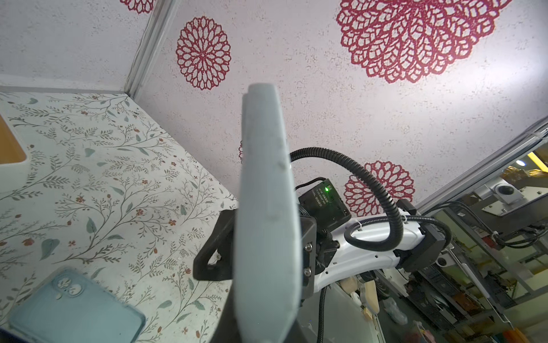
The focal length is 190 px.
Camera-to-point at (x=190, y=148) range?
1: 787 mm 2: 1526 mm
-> 1
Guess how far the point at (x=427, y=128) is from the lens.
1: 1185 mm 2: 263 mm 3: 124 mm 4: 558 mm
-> 4
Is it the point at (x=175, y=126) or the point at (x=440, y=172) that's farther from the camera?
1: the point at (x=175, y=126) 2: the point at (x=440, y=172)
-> 1
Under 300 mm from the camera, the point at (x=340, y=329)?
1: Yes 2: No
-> 2
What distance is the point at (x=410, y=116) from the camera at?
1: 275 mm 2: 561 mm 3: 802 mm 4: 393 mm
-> 2
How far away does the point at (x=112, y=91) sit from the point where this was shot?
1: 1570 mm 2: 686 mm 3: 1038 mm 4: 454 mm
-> 2
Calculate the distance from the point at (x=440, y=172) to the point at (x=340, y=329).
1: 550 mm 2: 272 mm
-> 1
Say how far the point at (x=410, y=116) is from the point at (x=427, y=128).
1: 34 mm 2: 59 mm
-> 2
